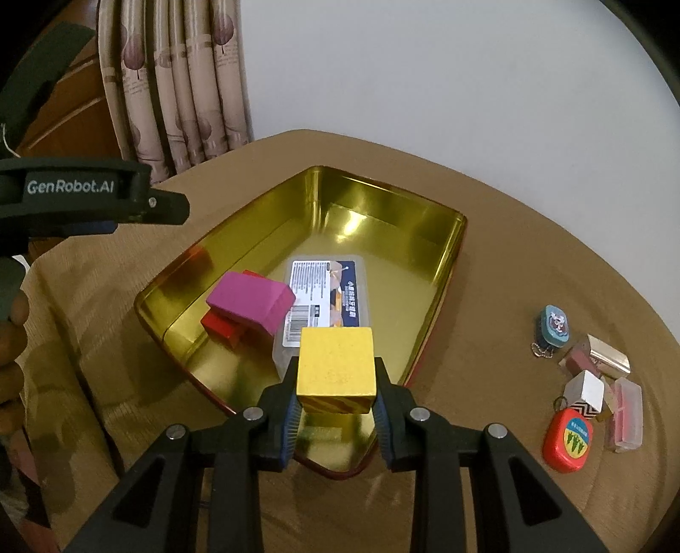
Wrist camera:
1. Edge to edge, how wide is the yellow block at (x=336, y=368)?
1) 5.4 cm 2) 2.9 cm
2
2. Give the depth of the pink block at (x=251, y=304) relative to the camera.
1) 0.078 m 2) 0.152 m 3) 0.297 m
2
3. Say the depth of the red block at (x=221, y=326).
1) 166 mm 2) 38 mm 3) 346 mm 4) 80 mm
1
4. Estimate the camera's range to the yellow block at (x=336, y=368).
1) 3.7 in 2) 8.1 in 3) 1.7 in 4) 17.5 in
1
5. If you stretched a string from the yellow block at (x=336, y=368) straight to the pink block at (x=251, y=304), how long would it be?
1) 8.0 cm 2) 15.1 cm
1
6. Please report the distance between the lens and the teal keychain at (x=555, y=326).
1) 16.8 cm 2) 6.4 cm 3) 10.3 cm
1
